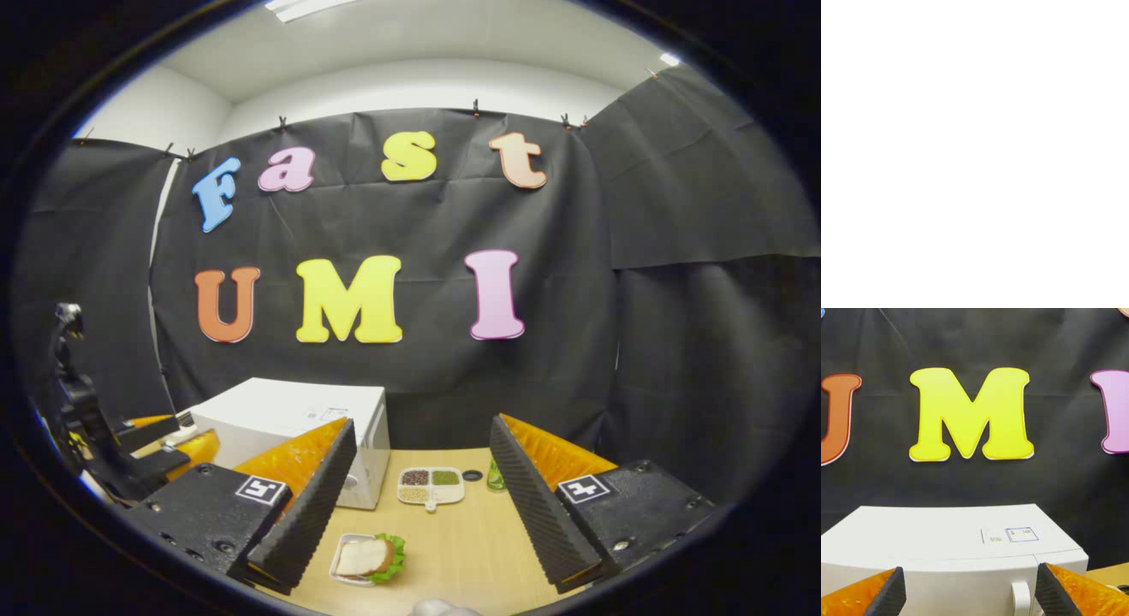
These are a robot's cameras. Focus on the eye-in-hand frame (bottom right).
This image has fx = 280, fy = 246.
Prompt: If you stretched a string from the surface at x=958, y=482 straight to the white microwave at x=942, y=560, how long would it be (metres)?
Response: 0.42 m.

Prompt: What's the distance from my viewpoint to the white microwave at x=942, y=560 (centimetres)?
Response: 30 cm.

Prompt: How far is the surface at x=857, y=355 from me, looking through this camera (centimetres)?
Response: 65 cm.

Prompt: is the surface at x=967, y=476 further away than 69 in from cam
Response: No.

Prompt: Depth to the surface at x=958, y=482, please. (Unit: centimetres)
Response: 71 cm.

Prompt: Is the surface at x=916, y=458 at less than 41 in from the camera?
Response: Yes.

